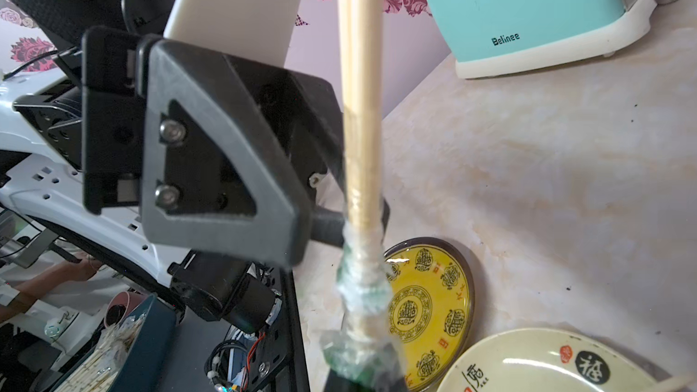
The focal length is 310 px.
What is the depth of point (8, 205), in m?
0.326
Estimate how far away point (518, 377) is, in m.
0.213
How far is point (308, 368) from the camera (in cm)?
35.2
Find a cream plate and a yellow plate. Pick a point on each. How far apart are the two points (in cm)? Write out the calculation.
Cream plate: at (532, 377), depth: about 20.8 cm
Yellow plate: at (430, 276), depth: about 32.0 cm
Gap in the image plane: about 5.5 cm
Depth gap = 32.0 - 20.8 = 11.2 cm
Straight-line distance = sqrt(gap in the image plane^2 + depth gap^2) = sqrt(5.5^2 + 11.2^2) = 12.5 cm
